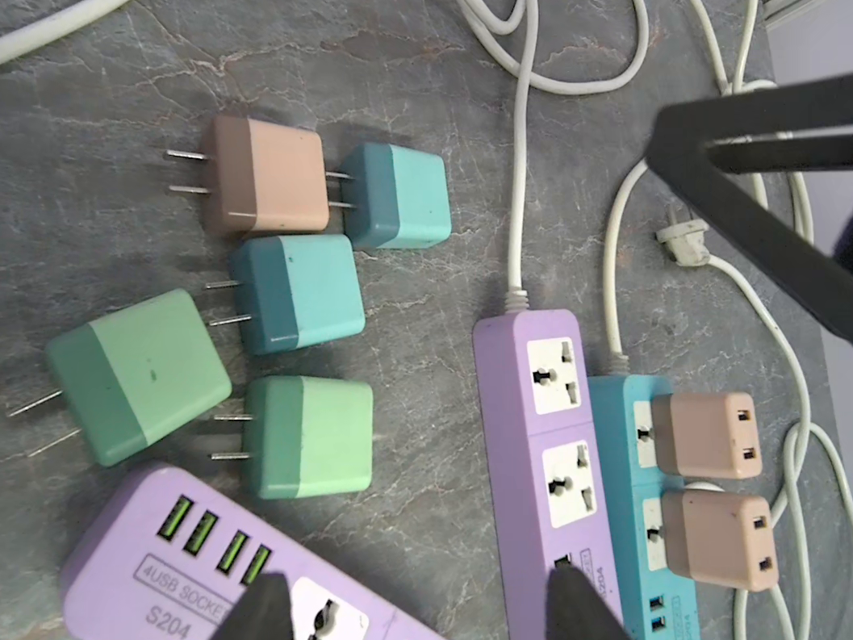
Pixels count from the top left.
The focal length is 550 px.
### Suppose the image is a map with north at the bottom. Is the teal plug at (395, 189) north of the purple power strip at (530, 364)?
No

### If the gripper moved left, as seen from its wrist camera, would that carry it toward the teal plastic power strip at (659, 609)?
No

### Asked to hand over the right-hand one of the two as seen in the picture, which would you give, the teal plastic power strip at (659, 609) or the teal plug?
The teal plastic power strip

